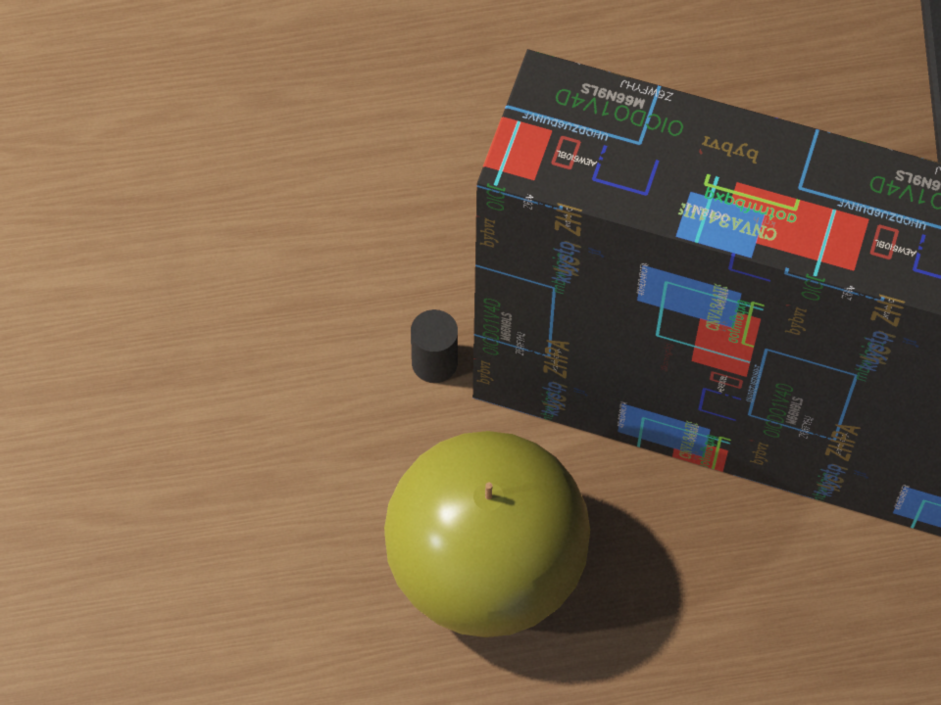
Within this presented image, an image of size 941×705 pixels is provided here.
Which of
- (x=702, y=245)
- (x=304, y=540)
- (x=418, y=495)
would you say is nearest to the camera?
(x=702, y=245)

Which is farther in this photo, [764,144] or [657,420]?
[657,420]

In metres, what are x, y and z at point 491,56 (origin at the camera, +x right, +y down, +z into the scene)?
(0.009, -0.129, 1.060)

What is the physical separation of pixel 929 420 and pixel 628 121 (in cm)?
15.6

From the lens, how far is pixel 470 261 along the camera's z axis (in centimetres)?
101.5

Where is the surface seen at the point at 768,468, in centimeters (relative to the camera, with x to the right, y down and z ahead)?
(11.7, 4.6, 95.6)

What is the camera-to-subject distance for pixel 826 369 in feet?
2.854

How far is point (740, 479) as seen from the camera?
971 mm

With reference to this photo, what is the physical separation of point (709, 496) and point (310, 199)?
0.695 ft

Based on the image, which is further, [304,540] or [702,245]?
[304,540]

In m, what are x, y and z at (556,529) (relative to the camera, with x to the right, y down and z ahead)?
(0.031, 0.065, 0.893)

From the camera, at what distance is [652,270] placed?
0.847 metres

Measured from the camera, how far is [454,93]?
1.052m

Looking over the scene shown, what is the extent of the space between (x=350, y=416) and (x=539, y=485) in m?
0.116

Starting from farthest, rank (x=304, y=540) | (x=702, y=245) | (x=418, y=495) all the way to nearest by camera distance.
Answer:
1. (x=304, y=540)
2. (x=418, y=495)
3. (x=702, y=245)

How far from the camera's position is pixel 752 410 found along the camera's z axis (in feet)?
3.007

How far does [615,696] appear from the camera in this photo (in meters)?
0.931

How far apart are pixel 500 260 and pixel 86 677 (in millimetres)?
230

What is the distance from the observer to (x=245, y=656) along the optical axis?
0.937 m

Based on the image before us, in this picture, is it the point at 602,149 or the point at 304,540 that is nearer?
the point at 602,149

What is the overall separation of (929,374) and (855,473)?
0.313 feet

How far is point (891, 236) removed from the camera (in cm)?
82.4

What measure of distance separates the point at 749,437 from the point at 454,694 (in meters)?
0.150
